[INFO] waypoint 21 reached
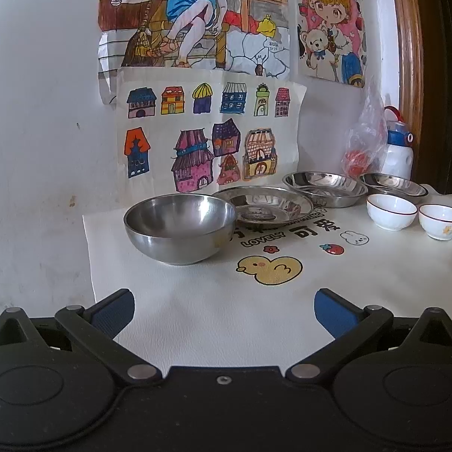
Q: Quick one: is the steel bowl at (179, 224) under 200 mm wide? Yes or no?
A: Yes
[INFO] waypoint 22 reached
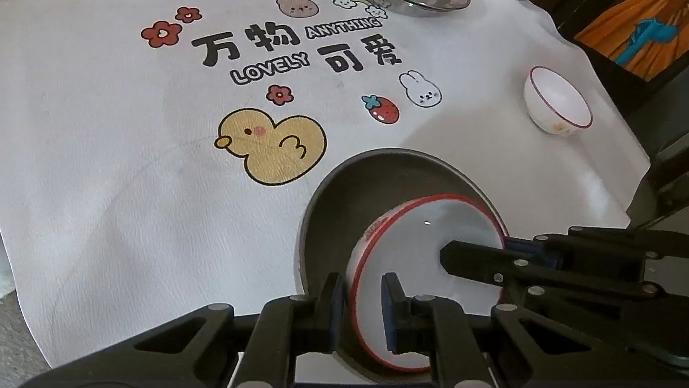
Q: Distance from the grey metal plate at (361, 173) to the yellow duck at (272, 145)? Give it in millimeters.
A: 75 mm
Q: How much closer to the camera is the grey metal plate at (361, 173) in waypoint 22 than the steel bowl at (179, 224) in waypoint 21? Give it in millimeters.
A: 147 mm
